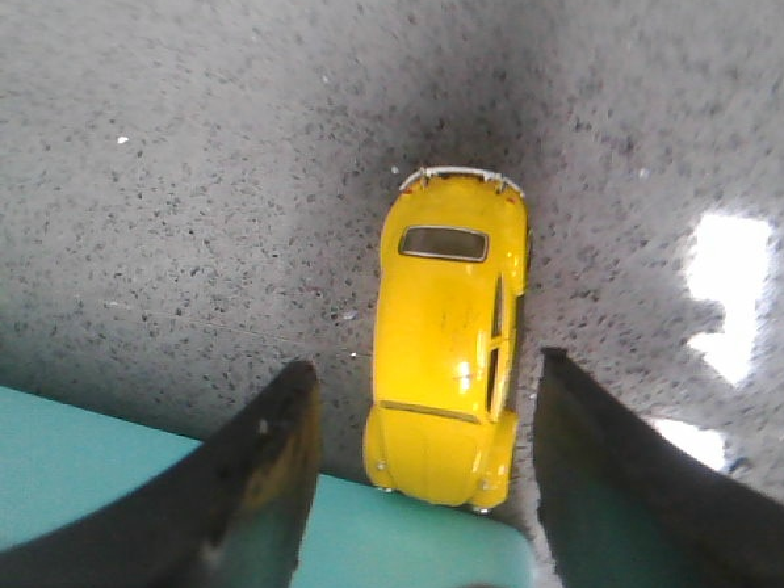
### Before grasping the yellow beetle seen at (x=453, y=252), what lateral and vertical alignment move is needed? Reply in plain English.
Getting the TCP in line with the yellow beetle seen at (x=453, y=252) takes 10 millimetres to the right and 12 millimetres up.

### How much reach is still needed along the approach axis to get level with the yellow beetle seen at (x=453, y=252)? Reply in plain English.
In the gripper's forward direction, the gap from the tips to the yellow beetle seen at (x=453, y=252) measures 63 millimetres.

